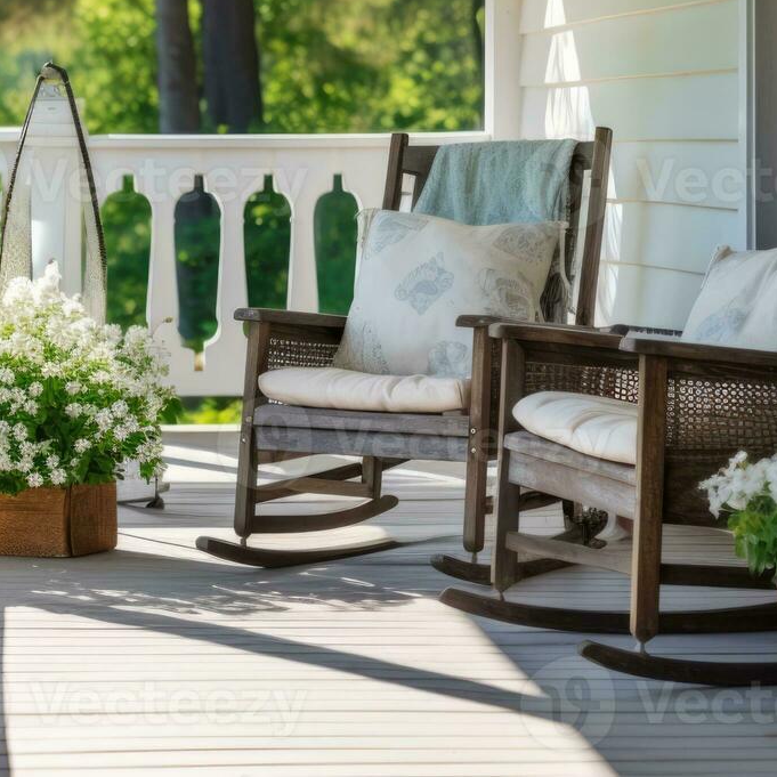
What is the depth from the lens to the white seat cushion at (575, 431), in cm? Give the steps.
Edges: (512, 410), (637, 435)
Actual size parallel to the image plane ≈ 23.7 cm
Size in pixels = √((637 - 512)² + (435 - 410)²) = 127 px
Focal length ≈ 3570 px
Depth = focal length · actual size / size in pixels = 3570 · 23.7 / 127 = 666.2 cm
